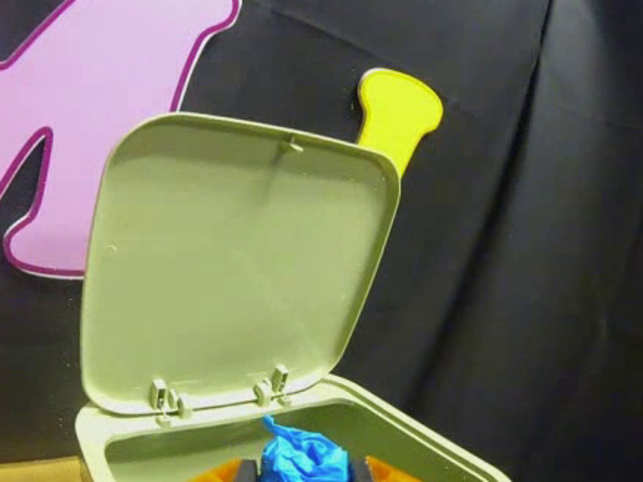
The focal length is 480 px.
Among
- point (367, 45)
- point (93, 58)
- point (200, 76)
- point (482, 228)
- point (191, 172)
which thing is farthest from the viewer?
point (482, 228)

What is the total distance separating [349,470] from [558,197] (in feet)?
2.65

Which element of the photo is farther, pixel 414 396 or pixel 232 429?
pixel 414 396

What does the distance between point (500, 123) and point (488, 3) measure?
0.22 meters

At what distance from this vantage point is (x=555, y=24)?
0.77 m

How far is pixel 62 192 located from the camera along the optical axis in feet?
1.04

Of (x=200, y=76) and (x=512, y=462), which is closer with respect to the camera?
(x=200, y=76)

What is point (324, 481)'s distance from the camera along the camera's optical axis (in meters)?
0.12

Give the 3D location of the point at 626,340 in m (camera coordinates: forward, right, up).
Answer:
(0.663, 0.516, -0.185)

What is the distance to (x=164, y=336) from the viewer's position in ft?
0.81

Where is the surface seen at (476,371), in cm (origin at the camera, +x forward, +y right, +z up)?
(84.9, 30.3, -28.4)

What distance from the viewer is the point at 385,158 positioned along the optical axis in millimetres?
282

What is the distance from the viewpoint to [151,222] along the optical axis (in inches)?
8.51

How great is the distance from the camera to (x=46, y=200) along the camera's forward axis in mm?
311

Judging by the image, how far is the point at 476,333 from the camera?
84.7 centimetres

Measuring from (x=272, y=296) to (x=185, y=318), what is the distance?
0.06 metres

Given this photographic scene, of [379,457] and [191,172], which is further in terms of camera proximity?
[379,457]

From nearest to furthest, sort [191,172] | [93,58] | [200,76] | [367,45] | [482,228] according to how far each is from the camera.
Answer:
[191,172] < [93,58] < [200,76] < [367,45] < [482,228]

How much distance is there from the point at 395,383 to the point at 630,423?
436 millimetres

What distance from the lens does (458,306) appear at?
0.85 metres

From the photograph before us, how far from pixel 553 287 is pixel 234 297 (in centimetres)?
72.6

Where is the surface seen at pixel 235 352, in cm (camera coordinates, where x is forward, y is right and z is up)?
(27.8, -5.2, -7.8)

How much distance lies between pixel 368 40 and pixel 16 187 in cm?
38.5
